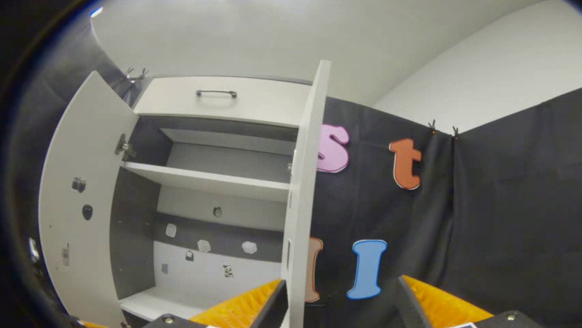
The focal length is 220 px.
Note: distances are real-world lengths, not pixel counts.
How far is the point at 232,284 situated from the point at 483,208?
1060 mm

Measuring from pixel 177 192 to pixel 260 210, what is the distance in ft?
1.05

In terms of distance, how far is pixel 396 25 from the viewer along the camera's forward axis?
128.2 centimetres

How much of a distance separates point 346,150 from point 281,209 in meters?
0.39

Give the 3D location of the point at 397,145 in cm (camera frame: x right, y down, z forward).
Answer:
(48.0, -10.4, 91.6)

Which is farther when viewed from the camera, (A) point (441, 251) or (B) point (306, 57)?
(B) point (306, 57)

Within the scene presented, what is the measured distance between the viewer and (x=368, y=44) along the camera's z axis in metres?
1.56

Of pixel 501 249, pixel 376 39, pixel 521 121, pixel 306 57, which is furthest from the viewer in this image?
pixel 306 57

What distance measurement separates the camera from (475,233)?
0.63 meters

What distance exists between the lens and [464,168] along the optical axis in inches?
31.97

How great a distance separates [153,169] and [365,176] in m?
0.77

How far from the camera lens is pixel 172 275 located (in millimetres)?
624

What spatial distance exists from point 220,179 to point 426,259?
0.88 m

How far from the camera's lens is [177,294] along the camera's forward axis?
59.7 centimetres

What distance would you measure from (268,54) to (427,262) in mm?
2192

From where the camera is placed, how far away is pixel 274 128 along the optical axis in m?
0.53

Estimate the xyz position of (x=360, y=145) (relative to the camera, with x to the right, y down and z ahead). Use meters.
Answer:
(0.296, -0.093, 0.909)

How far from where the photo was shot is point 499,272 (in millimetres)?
441

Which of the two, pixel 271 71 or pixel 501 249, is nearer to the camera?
pixel 501 249

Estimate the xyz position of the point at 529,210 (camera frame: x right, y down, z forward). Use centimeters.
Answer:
(84.5, 16.2, 42.0)

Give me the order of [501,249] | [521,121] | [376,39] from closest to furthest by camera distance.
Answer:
[501,249] → [521,121] → [376,39]

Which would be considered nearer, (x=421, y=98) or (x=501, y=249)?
(x=501, y=249)

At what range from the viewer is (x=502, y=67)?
72.5cm
